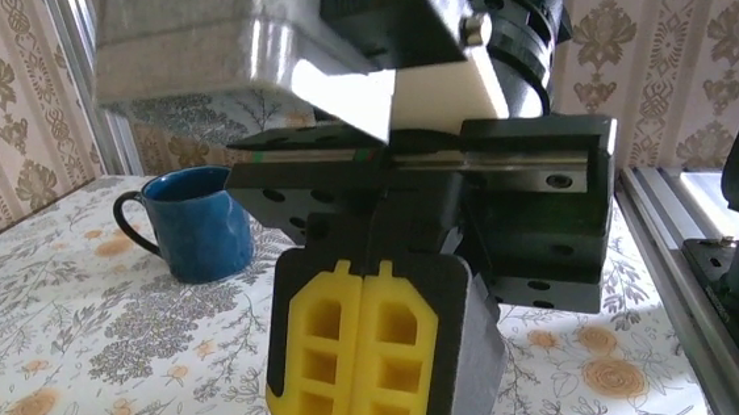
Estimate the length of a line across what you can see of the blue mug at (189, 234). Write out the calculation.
Physical span ≈ 11.0 cm
Edges: (164, 176), (209, 281)
Span in pixels = √((209 - 164)² + (281 - 176)²) = 114 px
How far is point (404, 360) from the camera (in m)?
0.12
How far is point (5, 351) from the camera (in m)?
0.41
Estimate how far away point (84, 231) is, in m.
0.59
